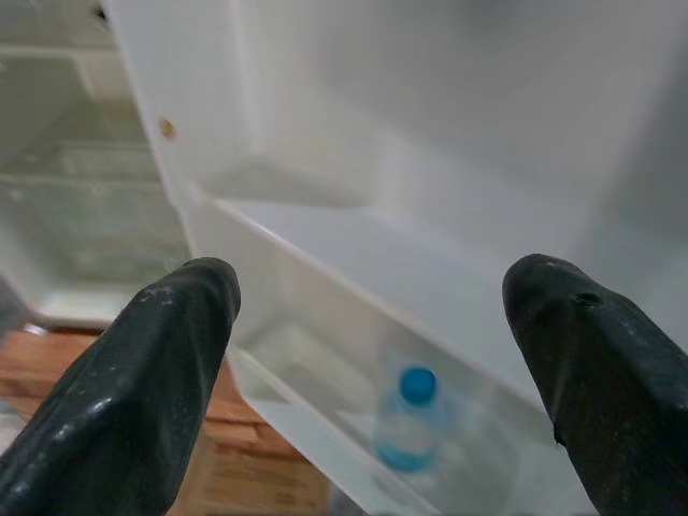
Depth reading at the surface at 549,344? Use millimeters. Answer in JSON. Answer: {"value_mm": 84}
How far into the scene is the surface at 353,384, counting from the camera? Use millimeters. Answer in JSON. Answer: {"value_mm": 507}
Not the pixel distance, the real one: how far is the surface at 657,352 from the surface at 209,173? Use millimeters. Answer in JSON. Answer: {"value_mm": 367}
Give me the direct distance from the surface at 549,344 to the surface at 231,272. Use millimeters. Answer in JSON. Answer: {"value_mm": 69}
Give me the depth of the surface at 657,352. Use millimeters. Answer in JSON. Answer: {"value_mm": 64}
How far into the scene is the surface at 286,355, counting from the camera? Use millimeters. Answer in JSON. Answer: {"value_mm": 531}
